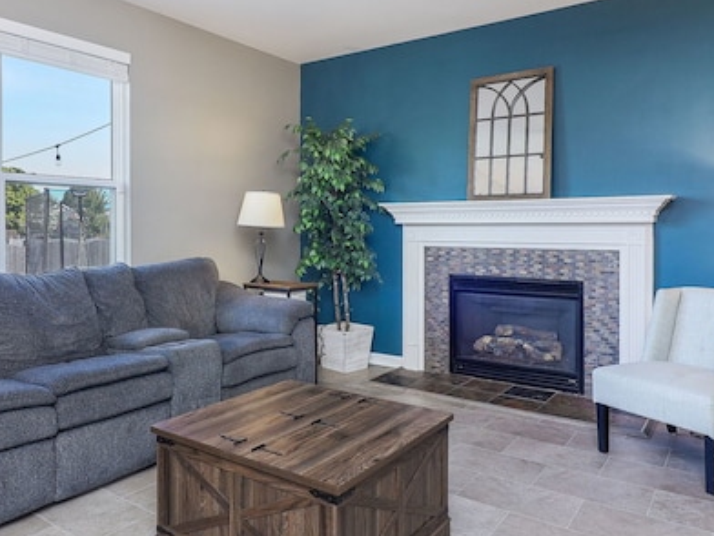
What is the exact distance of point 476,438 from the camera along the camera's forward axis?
3461 mm

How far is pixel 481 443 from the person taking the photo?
3.38m

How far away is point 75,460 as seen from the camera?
248 cm

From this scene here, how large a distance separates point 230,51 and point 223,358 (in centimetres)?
271

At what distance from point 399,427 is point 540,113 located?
2.99 meters

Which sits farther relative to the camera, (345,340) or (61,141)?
(345,340)

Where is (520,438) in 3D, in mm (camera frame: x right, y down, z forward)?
(907, 964, 3482)

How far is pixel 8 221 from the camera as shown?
326 centimetres

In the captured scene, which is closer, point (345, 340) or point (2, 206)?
point (2, 206)

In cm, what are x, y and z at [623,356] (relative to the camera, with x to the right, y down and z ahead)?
(176, 58, 416)

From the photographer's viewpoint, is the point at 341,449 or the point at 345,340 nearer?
the point at 341,449

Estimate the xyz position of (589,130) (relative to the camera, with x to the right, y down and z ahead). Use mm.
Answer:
(1607, -973, 4255)

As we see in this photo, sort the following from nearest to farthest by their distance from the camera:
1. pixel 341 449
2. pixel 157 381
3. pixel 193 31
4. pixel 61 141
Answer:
pixel 341 449 → pixel 157 381 → pixel 61 141 → pixel 193 31

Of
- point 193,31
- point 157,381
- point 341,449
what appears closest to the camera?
point 341,449

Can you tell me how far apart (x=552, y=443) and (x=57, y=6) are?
12.9 feet

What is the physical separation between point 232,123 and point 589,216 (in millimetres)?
2814

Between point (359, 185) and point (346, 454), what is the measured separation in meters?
3.36

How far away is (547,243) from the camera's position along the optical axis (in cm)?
439

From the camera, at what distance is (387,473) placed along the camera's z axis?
1.96m

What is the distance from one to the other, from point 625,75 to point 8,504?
14.3 ft

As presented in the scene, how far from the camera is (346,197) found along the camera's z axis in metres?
4.87

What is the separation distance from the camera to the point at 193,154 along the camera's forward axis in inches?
173

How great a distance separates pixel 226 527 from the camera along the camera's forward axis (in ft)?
6.41
